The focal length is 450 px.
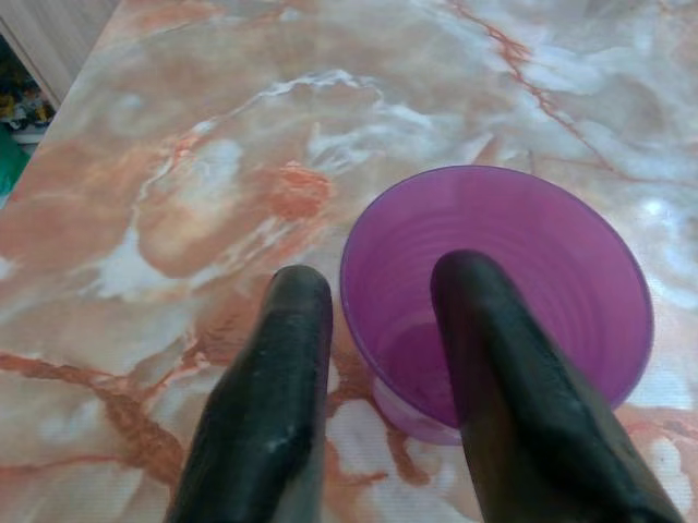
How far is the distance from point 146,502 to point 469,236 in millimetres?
147

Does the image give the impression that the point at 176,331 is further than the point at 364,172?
No

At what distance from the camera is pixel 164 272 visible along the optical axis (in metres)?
0.217

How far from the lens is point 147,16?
1.211ft

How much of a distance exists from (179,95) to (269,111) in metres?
0.068

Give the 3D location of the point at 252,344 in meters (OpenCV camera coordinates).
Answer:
(-0.016, 0.014, 0.073)

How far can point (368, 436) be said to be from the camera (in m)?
0.170

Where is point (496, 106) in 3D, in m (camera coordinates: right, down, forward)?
(0.093, -0.099, 0.286)

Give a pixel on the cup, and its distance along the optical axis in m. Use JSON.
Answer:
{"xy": [546, 251], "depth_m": 0.131}

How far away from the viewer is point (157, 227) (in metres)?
0.234

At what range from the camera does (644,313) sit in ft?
0.344

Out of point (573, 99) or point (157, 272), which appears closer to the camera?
point (157, 272)

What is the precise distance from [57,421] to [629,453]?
197mm

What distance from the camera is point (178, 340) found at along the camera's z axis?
7.70 inches

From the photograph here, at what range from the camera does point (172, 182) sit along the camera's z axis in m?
0.253

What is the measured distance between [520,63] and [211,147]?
0.222 metres

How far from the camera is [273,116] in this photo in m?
0.286

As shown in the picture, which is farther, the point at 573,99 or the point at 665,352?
the point at 573,99
